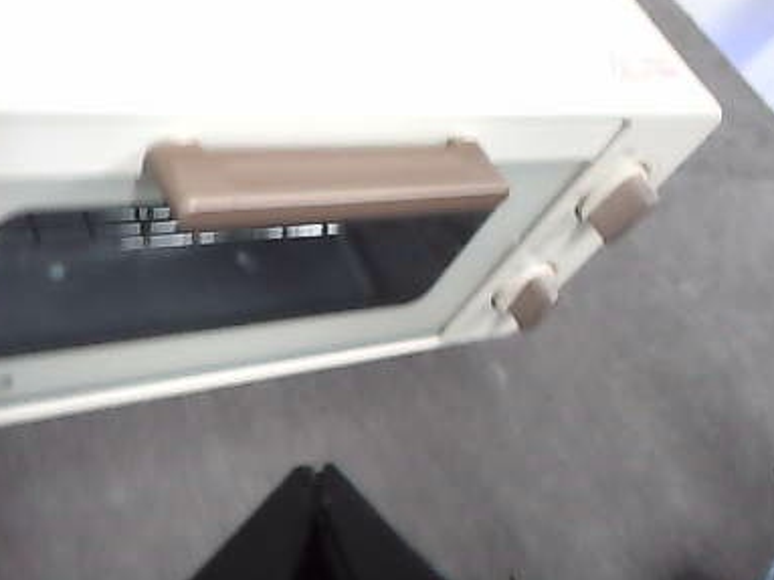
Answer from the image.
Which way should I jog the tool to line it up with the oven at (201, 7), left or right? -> left
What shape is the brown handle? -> It is a long, straight bar.
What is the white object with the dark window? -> It is a small toaster oven.
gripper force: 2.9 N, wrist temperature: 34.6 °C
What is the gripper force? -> 2.9 N
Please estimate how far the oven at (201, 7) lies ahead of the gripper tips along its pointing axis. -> 22.2 centimeters
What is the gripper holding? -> Nothing.
